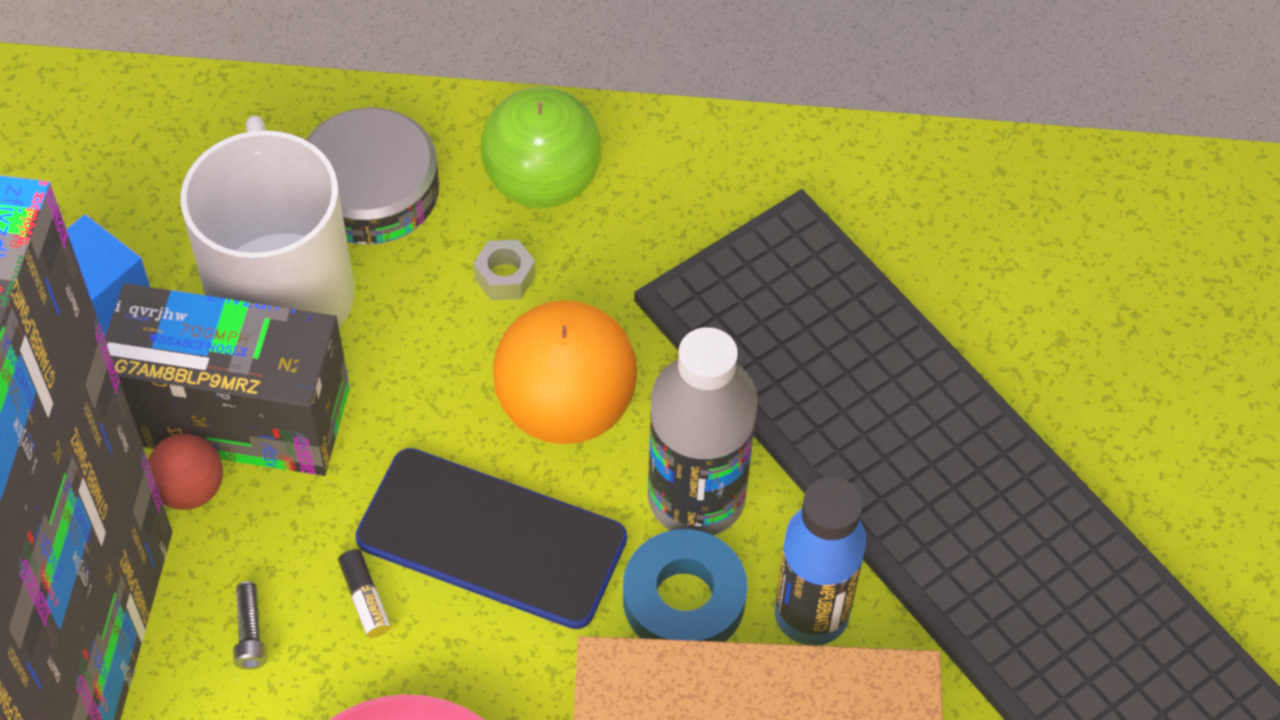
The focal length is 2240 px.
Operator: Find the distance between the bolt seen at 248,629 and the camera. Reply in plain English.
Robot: Estimated at 4.0 ft.
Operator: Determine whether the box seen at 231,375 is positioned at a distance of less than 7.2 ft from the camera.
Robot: Yes.
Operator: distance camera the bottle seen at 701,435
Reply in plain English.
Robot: Looks like 3.9 ft.
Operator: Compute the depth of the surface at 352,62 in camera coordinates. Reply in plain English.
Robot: Looks like 8.1 ft.
